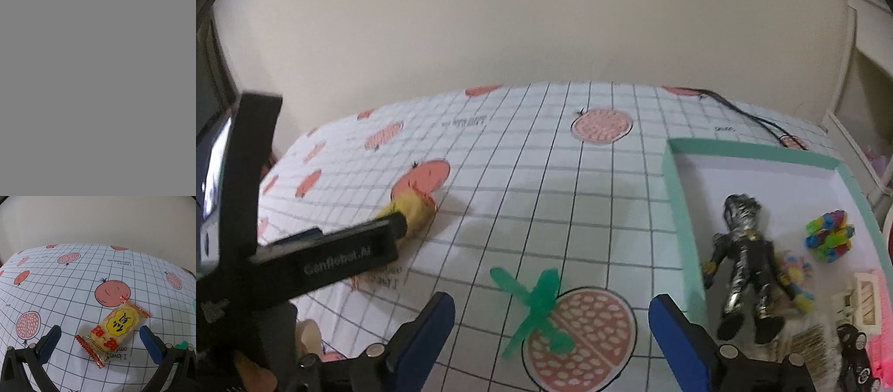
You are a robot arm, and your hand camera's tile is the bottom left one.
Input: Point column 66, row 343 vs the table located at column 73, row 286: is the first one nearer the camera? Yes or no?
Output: Yes.
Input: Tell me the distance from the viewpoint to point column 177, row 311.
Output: Looks like 14.2 centimeters.
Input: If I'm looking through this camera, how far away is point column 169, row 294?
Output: Estimated at 17.1 centimeters.
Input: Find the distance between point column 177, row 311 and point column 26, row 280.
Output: Best guess: 39.2 centimeters.
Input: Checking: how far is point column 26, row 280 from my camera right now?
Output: Close to 21.0 centimeters.
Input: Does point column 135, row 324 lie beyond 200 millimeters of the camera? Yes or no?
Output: No.
